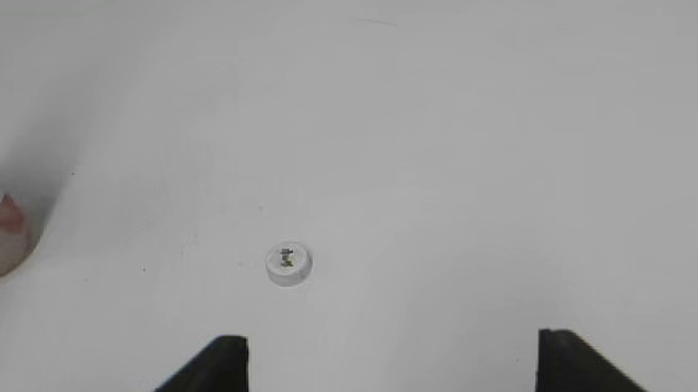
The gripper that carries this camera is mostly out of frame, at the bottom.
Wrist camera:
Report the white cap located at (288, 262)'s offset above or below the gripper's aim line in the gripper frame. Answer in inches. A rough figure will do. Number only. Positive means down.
4

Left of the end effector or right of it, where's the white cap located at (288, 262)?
left

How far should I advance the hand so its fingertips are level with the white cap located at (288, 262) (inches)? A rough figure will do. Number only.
11

